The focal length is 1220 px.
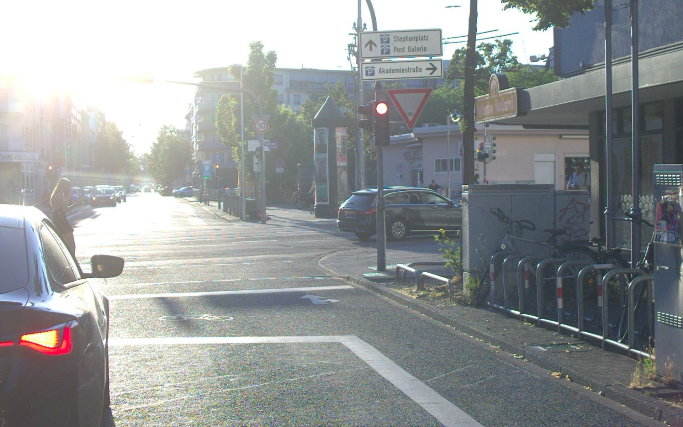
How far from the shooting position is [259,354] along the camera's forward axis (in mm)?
11503

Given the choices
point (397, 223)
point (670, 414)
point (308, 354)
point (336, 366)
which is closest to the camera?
point (670, 414)

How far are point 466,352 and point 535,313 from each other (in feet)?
6.25

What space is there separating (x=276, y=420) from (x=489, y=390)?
2.09 meters

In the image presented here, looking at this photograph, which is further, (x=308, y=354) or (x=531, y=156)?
(x=531, y=156)

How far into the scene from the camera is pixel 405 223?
108 ft

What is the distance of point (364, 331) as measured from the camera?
44.0 ft

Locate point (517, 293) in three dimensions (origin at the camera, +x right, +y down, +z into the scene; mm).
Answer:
(2029, 954, 13897)

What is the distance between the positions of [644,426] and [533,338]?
3996 mm

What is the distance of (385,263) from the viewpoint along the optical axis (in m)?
24.4

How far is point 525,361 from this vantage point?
11180 millimetres

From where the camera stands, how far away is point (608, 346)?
1139cm

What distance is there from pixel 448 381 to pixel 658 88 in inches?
345

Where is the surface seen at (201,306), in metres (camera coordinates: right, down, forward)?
(-1.81, 1.27, 16.01)

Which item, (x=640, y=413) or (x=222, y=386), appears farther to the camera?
(x=222, y=386)

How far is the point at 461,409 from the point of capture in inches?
338

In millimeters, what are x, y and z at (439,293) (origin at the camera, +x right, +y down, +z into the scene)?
(1412, 1186, 17234)

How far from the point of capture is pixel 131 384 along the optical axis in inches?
383

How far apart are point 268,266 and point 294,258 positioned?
7.15 feet

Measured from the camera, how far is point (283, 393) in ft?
30.5

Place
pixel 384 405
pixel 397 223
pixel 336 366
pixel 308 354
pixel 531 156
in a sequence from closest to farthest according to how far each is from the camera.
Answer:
1. pixel 384 405
2. pixel 336 366
3. pixel 308 354
4. pixel 397 223
5. pixel 531 156

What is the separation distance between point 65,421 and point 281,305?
11415 mm

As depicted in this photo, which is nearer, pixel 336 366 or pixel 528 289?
pixel 336 366
